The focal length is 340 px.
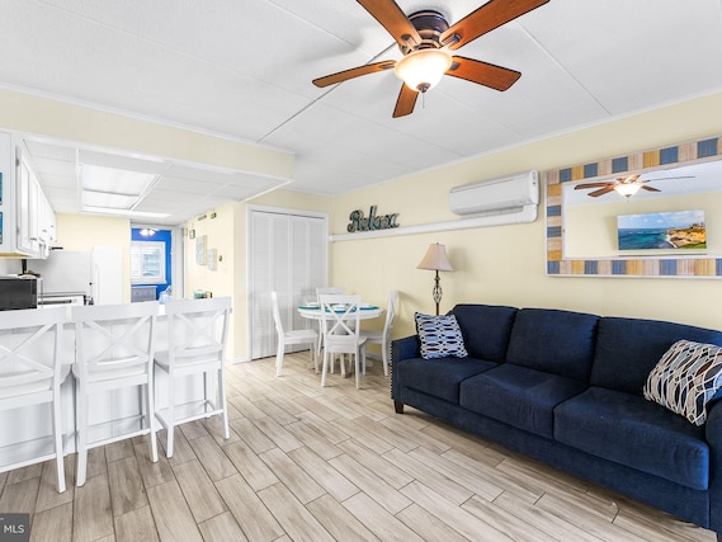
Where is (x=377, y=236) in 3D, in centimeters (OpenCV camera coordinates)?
(23, -49, 489)

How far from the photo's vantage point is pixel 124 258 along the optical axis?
6.01 m

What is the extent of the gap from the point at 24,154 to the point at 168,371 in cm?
198

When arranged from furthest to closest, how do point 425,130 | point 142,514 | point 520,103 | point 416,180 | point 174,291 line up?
point 174,291 > point 416,180 > point 425,130 > point 520,103 > point 142,514

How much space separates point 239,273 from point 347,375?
2031 mm

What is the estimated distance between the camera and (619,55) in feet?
6.72

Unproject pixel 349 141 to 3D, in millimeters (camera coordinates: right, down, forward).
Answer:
(-117, -1254, 3316)

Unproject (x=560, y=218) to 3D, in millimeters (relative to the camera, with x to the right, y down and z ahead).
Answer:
(1772, -465, 3135)

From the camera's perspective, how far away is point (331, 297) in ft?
12.6

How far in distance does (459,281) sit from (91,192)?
185 inches

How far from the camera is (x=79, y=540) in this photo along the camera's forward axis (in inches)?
63.4

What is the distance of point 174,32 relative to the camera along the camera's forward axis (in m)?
1.73

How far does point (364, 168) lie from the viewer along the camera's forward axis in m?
4.20

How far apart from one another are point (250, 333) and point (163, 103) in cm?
314

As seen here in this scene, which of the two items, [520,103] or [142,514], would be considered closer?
[142,514]

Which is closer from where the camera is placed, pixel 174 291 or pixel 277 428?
pixel 277 428

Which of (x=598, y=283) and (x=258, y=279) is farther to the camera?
(x=258, y=279)

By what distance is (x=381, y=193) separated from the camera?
4.85 meters

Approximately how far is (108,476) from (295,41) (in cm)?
285

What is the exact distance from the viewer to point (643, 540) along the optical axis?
172 cm

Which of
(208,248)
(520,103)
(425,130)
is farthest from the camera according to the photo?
(208,248)

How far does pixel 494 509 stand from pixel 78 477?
8.02 ft

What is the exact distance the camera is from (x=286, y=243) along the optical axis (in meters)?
5.16
